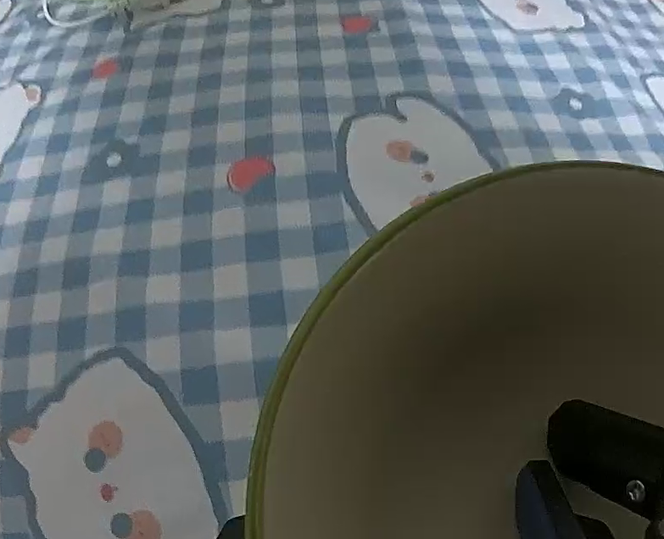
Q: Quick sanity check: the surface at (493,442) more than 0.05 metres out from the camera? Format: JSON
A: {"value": true}
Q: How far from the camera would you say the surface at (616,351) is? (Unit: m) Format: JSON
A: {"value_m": 0.109}
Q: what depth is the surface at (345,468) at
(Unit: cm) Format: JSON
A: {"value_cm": 8.5}
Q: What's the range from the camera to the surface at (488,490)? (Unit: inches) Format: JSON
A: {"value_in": 4.0}
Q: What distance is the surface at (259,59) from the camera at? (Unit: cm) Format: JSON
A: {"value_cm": 28.9}
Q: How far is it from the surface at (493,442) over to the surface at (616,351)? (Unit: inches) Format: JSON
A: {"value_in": 1.5}
